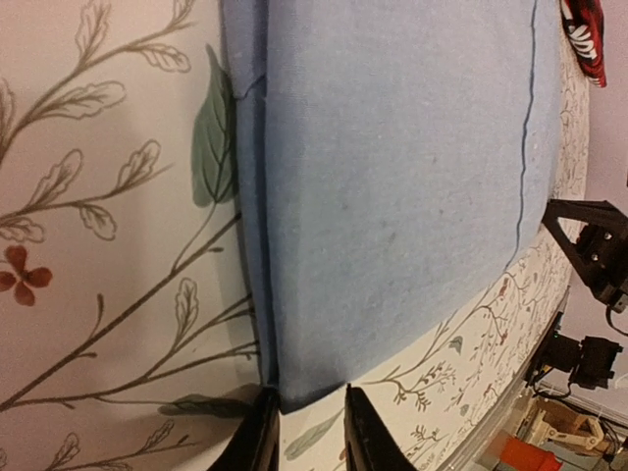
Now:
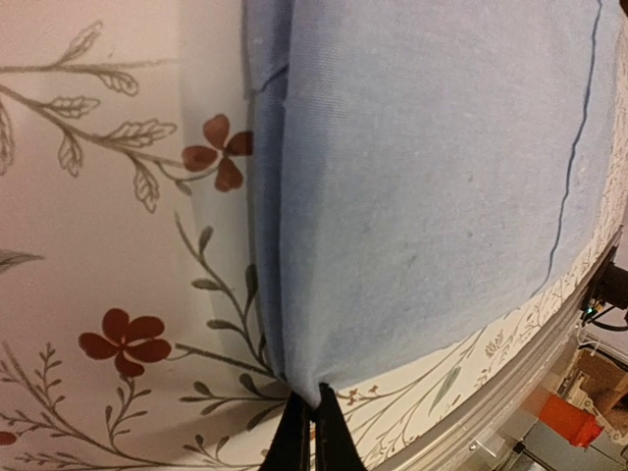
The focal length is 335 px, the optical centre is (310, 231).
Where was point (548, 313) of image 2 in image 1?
[482, 413]
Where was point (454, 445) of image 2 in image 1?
out of view
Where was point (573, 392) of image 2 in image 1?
[536, 424]
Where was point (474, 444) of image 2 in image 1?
out of view
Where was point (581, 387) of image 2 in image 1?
[544, 419]
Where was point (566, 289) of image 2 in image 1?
[502, 387]
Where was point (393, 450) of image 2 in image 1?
out of view
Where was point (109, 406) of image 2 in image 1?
out of view
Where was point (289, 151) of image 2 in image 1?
moved
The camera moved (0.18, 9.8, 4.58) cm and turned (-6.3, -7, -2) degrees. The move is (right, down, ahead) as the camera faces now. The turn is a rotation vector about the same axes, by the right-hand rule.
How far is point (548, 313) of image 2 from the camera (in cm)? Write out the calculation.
Match in image 1: (482, 413)
Lens distortion: too large to triangulate
Estimated depth ~ 24.3 cm
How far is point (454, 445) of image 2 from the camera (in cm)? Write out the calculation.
Match in image 1: out of view, so can't triangulate
Estimated depth ~ 22.1 cm
